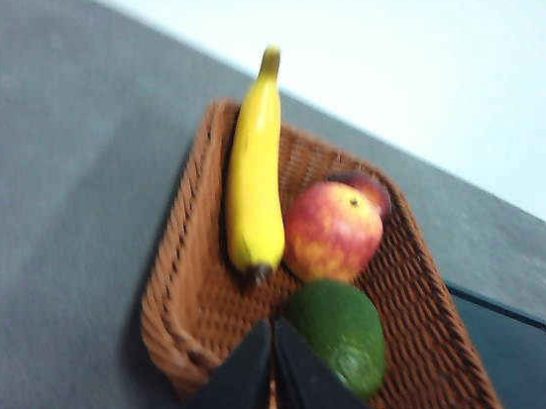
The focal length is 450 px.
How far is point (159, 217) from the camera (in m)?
0.32
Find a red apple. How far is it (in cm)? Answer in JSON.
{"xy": [332, 231], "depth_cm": 29.9}
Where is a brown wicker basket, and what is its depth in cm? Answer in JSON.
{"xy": [197, 314], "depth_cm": 25.9}
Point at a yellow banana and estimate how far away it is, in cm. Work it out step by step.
Location: (254, 175)
Opposite edges: (228, 166), (278, 165)
Size in the image = √((278 - 228)² + (166 - 165)²) = 50 px
True size ≈ 3.8 cm
Depth = focal length × true size / size in the image = 450 × 3.8 / 50 = 34.2 cm
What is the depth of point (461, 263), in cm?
51.9
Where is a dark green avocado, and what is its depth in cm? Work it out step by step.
Location: (342, 335)
Opposite edges: (305, 283), (385, 373)
Size in the image = √((385 - 305)² + (373 - 283)²) = 120 px
True size ≈ 6.4 cm
Depth = focal length × true size / size in the image = 450 × 6.4 / 120 = 24.0 cm
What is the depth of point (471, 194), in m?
0.76
